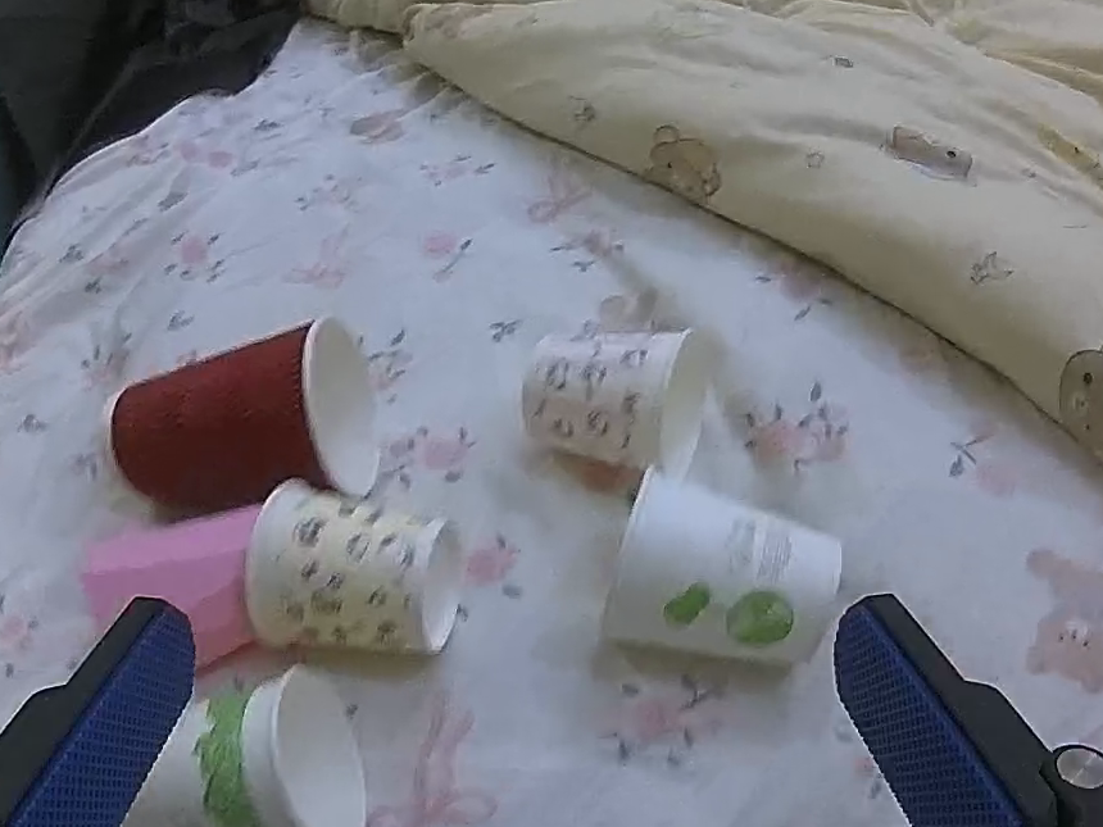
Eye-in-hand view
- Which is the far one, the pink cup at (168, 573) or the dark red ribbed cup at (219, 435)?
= dark red ribbed cup
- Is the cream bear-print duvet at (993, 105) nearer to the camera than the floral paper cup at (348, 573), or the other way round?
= floral paper cup
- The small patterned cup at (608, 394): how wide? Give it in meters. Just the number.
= 0.06
